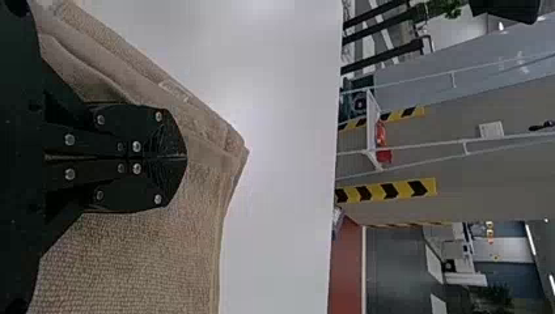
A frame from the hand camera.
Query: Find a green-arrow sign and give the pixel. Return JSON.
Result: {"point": null}
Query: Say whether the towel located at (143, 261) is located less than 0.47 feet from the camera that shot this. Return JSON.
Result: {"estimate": false}
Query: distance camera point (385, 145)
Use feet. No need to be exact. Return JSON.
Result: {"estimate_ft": 7}
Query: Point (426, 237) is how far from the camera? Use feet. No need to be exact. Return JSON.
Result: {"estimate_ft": 20}
